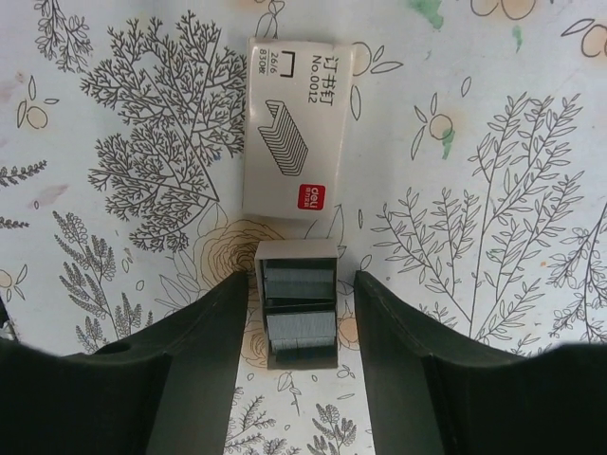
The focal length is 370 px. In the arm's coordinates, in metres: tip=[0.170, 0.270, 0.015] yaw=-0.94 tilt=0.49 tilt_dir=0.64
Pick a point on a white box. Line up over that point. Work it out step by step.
White box: pixel (298, 81)
Spot straight below the gripper: (300, 279)
Gap right in the image ≈ 0.000 m
Gap up in the image ≈ 0.073 m
Image right, in the arm's axes = (cos(yaw), sin(yaw)) = (cos(-0.94), sin(-0.94)) = (0.590, -0.808)
Image up, in the arm's axes = (-sin(yaw), cos(yaw)) = (0.808, 0.590)
Move = gap right × image right + gap up × image up = 0.000 × (0.590, -0.808) + 0.073 × (0.808, 0.590) = (0.059, 0.043) m
Goal = tip + move = (0.170, 0.270) + (0.059, 0.043) = (0.229, 0.313) m
Length of the move = √(0.059² + 0.043²) = 0.073 m
Lined up before moving (within 0.02 m)? 0.073 ≥ 0.02, so no
